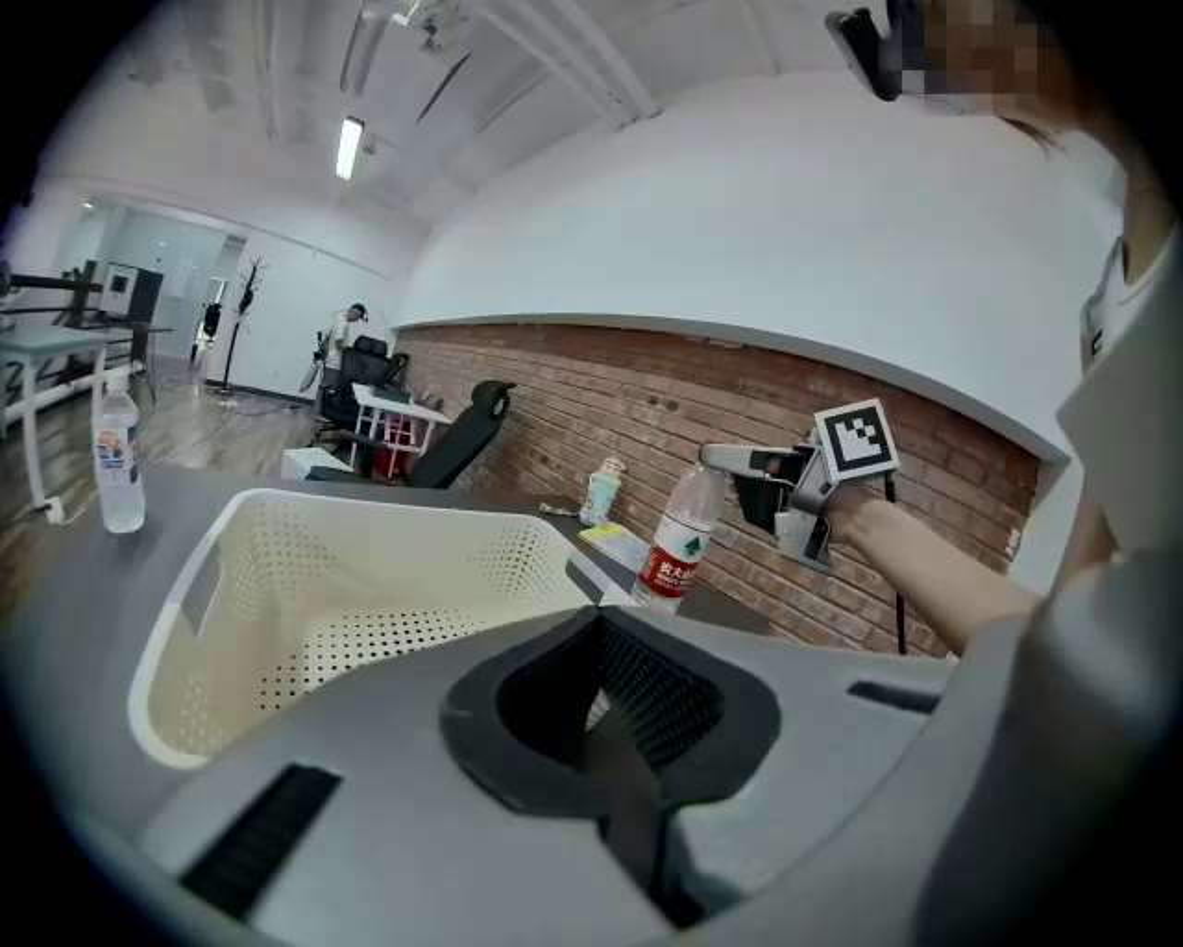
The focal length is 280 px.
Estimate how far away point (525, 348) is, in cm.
135.9
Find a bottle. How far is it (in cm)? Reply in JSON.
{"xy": [679, 542], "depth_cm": 31.3}
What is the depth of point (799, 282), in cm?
53.2
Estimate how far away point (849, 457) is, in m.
0.192
